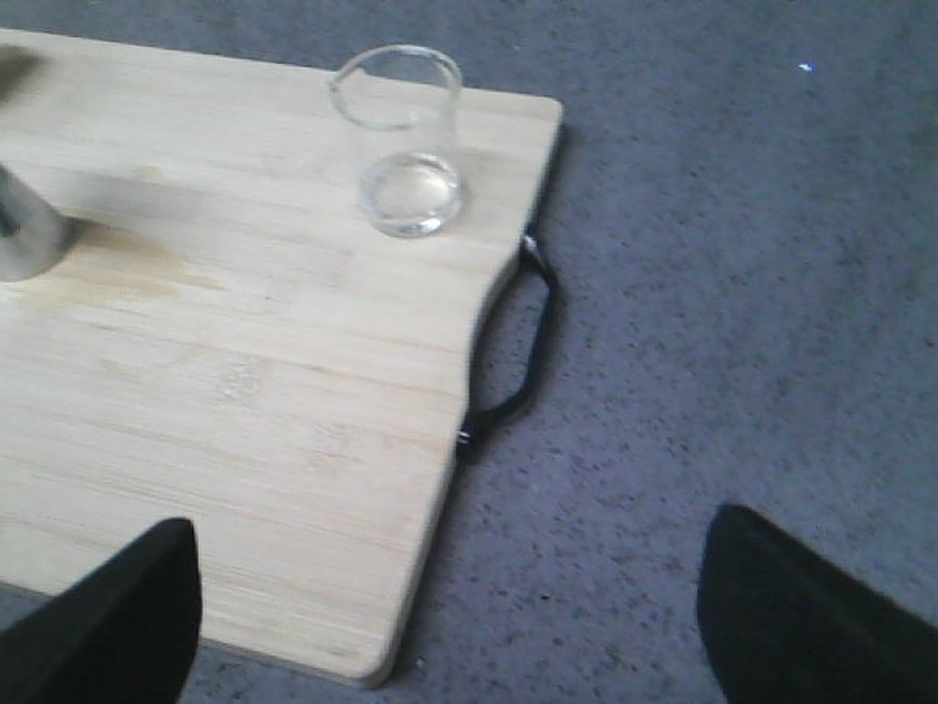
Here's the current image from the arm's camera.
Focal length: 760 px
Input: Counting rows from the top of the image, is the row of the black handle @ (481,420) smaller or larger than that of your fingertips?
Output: smaller
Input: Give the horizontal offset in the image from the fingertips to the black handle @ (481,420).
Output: right: 10 mm
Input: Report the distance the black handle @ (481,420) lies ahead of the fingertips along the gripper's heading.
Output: approx. 151 mm
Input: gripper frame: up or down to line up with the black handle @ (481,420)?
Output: down
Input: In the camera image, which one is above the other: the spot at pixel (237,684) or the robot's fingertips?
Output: the robot's fingertips
